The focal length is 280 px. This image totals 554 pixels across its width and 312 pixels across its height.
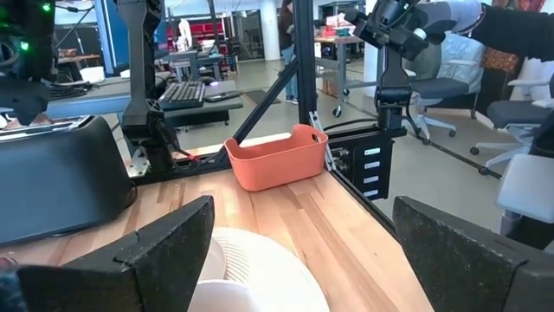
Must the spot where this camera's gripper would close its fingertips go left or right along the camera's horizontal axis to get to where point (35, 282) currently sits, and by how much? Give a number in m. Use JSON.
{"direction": "left", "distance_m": 0.043}

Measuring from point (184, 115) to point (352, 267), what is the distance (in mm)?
804

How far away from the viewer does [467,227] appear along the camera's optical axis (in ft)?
0.253

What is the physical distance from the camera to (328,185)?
22.05 inches

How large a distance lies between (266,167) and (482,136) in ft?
10.203

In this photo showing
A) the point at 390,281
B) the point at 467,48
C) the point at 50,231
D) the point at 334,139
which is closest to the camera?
the point at 390,281

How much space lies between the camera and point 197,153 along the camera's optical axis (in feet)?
2.484

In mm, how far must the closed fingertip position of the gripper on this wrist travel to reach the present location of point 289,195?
431

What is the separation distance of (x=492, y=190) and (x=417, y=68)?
1597 millimetres

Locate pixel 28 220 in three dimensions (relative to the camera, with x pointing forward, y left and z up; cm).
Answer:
(44.4, 40.1, -9.9)

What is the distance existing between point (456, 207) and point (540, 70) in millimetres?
1655

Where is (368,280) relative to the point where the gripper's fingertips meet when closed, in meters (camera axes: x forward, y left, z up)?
(0.235, -0.100, -0.131)

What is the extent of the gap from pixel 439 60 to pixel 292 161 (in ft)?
10.352

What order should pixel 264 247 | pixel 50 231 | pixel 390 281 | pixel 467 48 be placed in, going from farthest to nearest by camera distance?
pixel 467 48 > pixel 50 231 > pixel 264 247 > pixel 390 281

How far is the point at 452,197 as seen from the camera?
1.915 metres

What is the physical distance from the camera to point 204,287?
0.267 metres

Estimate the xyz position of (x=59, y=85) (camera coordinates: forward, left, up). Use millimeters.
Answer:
(984, 782, 260)

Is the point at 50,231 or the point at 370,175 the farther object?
the point at 370,175

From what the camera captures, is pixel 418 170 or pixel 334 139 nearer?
pixel 334 139

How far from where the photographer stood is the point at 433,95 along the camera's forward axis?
2697 mm

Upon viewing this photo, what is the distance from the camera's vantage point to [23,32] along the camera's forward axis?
37.7 cm

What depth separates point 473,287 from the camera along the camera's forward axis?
6.9 centimetres

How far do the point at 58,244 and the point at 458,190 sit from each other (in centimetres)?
224.5

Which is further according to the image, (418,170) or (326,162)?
(418,170)

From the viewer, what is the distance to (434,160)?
2.441 meters

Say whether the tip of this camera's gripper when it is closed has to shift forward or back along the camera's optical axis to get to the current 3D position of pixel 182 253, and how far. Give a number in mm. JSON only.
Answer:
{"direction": "back", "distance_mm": 30}

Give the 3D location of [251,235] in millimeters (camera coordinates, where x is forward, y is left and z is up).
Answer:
(439, 44, -120)
